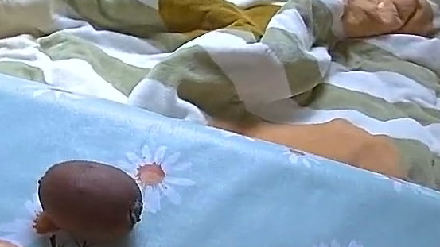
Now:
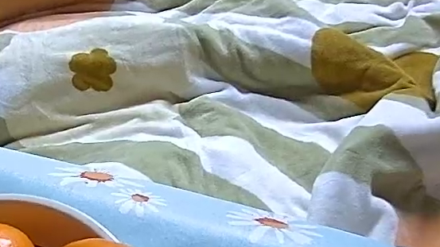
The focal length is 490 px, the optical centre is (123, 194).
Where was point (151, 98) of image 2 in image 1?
[19, 32]
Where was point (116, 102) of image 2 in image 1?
out of view
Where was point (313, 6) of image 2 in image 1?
out of view
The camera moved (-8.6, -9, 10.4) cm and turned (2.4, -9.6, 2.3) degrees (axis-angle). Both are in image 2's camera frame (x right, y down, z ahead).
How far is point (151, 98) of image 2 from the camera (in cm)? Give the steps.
Match in image 1: (19, 32)
Lens distortion: too large to triangulate
Depth ≈ 64.7 cm
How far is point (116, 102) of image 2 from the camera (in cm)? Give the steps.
Match in image 1: out of view, so can't triangulate
Depth ≈ 65.2 cm
